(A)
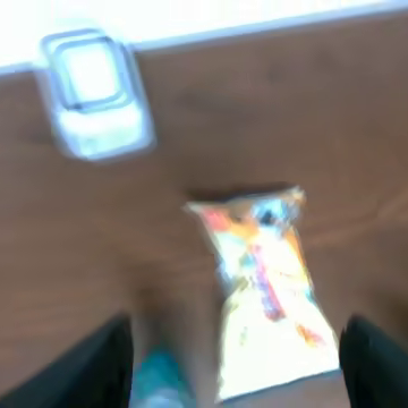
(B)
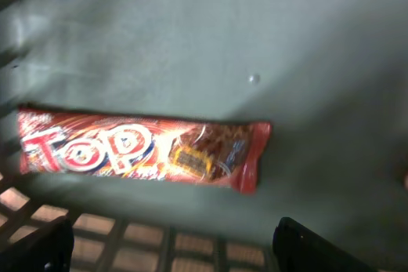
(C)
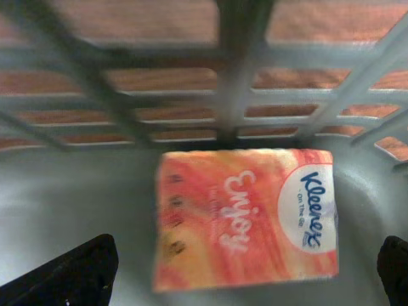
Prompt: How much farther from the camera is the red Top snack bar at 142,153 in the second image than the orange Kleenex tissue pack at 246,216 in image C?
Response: 5.7 cm.

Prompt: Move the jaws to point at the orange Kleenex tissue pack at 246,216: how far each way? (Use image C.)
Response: Right by 0.1 cm, up by 0.0 cm.

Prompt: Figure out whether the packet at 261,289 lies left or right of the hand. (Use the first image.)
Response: Right.

